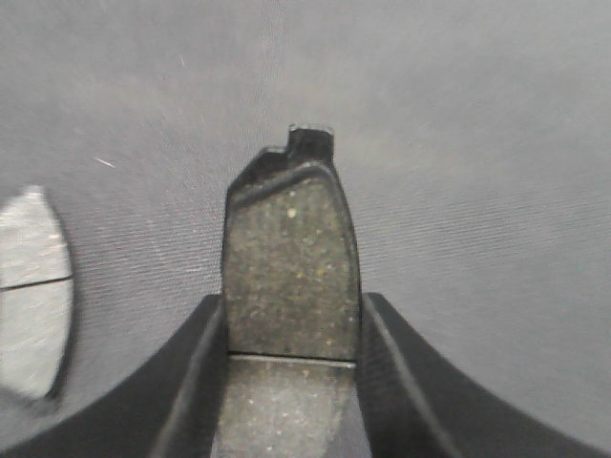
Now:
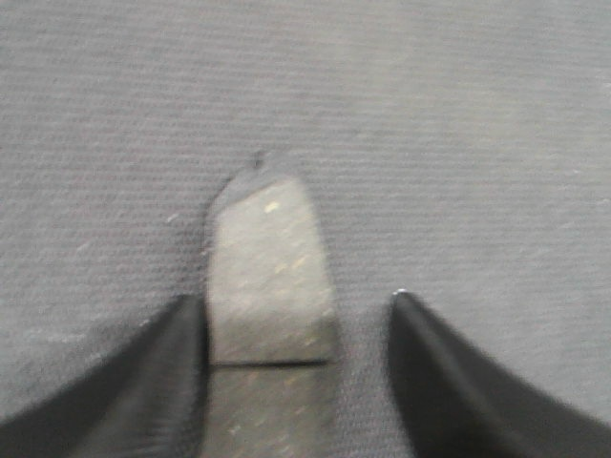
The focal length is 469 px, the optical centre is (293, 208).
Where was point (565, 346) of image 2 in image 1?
[439, 250]
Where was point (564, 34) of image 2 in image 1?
[404, 103]
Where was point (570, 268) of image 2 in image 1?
[432, 211]
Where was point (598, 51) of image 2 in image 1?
[423, 107]
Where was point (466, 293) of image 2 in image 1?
[380, 229]
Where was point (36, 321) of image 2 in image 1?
[182, 263]
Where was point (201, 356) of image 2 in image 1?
on the gripper
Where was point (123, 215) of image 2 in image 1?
[212, 213]
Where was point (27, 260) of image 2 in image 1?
[174, 238]
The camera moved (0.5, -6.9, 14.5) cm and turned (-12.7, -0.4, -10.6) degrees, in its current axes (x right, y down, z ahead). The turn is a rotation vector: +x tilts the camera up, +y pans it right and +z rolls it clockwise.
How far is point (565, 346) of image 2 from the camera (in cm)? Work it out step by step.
Same point in image 1: (439, 250)
Lens distortion: small
With the camera's turn undone = (439, 250) rotated by (12.7, 0.4, 10.6) degrees = (442, 173)
Disparity in y = 173 - 346 = -173 px
Pixels from centre = 173 - 208 = -35 px
Depth = (focal length · move down - pixels from centre · move ahead) / disparity = (469 · (-6.9) - (-35) · 14.5) / (-173) = (-3236.1 - (-507.5)) / (-173) = -2728.6 / (-173) = 15.8 cm
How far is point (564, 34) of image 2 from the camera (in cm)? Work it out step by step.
Same point in image 1: (404, 103)
Lens distortion: small
With the camera's turn undone = (404, 103) rotated by (12.7, 0.4, 10.6) degrees = (445, 12)
Disparity in x = 445 - 564 = -119 px
Pixels from centre = 445 - 293 = 152 px
Depth = (focal length · move right - pixels from centre · move ahead) / disparity = (469 · 0.5 - 152 · 14.5) / (-119) = (234.5 - 2204) / (-119) = -1969.5 / (-119) = 16.6 cm
